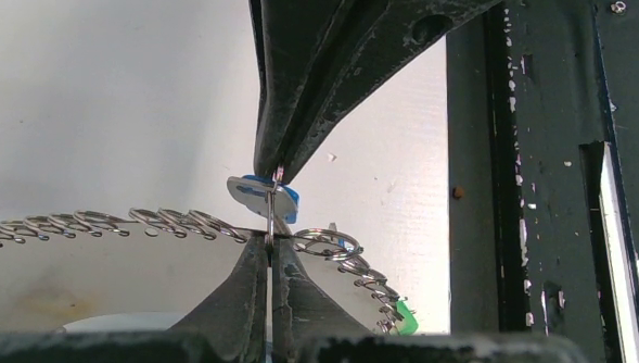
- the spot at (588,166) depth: 11.7 inches
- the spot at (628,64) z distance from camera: 12.9 inches
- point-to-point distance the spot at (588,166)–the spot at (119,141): 11.1 inches
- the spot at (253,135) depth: 11.2 inches
